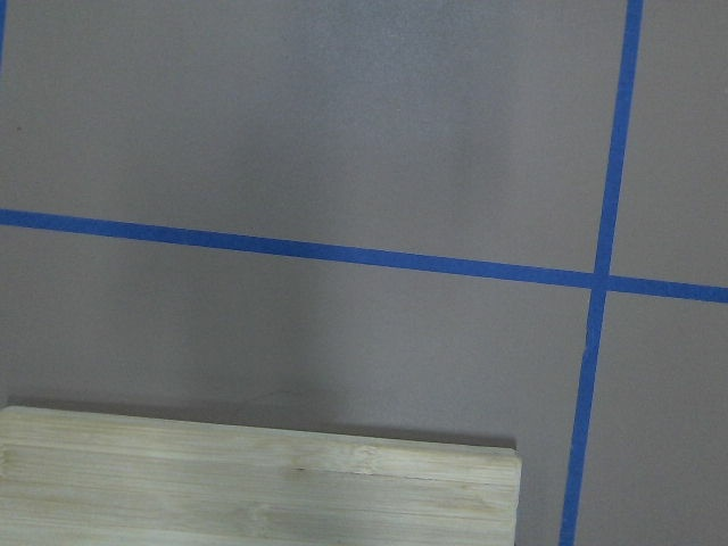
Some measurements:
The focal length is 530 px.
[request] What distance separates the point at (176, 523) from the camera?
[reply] 32.8cm.
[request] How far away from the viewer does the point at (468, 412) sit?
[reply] 34.4cm.
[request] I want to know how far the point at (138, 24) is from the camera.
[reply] 33.4cm.
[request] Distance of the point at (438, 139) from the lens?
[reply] 33.8cm.
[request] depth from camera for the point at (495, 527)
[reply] 33.2cm.
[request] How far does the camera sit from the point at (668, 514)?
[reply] 34.7cm.
